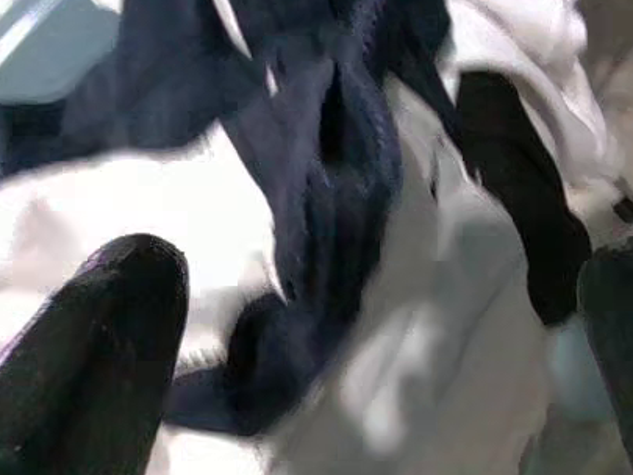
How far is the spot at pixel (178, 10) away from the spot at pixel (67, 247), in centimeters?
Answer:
Around 13.6cm, point to point.
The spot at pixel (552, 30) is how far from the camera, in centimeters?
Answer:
It's about 28.3cm away.
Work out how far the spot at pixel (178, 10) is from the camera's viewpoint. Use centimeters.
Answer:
27.9cm.
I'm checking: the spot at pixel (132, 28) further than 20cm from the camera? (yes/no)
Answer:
Yes.
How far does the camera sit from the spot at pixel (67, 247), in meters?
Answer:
Estimated at 0.190m.
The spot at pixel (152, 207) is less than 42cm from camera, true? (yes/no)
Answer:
Yes.
